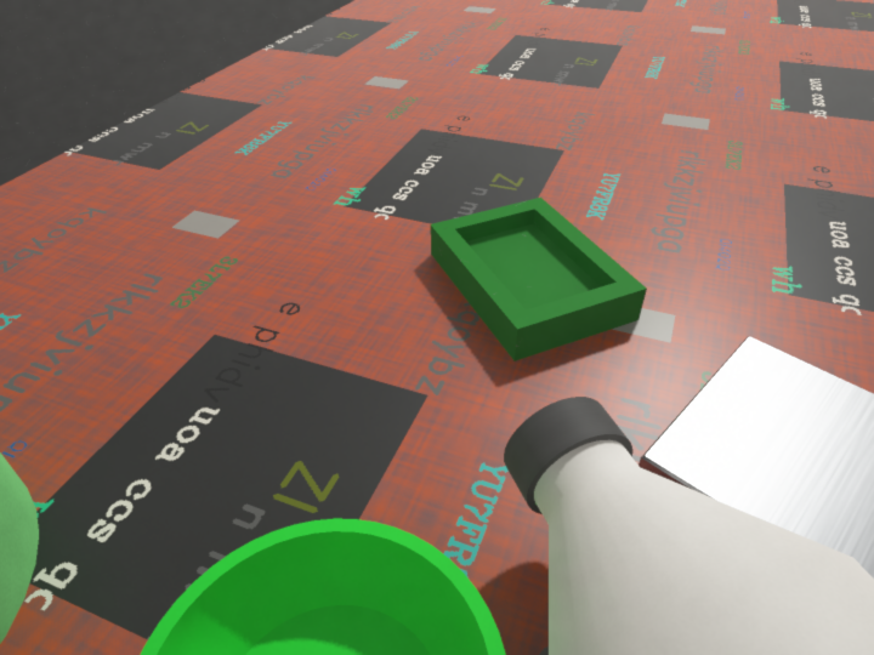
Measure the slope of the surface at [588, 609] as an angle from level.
about 58°

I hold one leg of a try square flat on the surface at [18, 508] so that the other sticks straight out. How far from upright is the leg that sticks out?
about 90°

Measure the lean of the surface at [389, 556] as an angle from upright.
about 14°

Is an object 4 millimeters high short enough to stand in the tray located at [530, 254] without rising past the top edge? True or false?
true

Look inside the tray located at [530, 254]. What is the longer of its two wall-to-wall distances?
about 63 millimeters

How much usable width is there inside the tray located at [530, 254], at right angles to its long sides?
about 41 millimeters

